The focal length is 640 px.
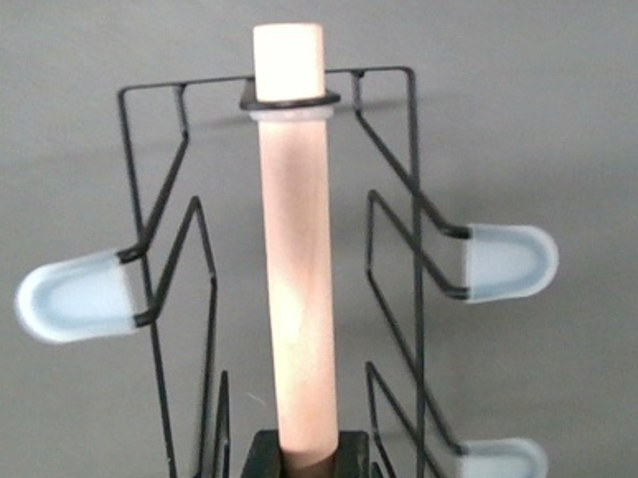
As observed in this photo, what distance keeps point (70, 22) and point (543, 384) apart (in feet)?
1.296

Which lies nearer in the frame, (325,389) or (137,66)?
(325,389)

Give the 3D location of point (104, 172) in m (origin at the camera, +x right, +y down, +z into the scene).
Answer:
(-0.137, -0.043, 0.418)

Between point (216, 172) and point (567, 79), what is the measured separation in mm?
233

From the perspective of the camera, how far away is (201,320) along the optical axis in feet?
1.444

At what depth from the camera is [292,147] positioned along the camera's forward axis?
0.121 metres

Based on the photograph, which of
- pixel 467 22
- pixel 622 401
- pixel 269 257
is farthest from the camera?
pixel 622 401

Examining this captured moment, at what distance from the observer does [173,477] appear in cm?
46.5

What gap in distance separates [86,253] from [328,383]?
331 millimetres

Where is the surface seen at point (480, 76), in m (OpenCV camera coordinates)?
(0.103, -0.103, 0.403)

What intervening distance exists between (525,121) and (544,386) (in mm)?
189

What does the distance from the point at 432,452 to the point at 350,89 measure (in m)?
0.264

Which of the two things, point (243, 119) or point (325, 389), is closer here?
point (325, 389)

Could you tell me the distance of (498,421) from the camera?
45.5cm

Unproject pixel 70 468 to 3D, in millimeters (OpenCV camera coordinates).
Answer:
(-180, 167, 465)

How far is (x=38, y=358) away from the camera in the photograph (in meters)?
0.446

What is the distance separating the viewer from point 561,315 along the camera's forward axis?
0.437m

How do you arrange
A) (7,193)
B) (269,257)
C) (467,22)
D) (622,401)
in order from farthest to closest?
(622,401), (7,193), (467,22), (269,257)

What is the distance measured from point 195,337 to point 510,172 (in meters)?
0.240

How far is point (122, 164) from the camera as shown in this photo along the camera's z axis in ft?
1.368

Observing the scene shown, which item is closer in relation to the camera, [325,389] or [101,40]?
[325,389]

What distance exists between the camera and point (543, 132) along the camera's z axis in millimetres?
410

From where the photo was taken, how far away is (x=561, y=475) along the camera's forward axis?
1.525 feet
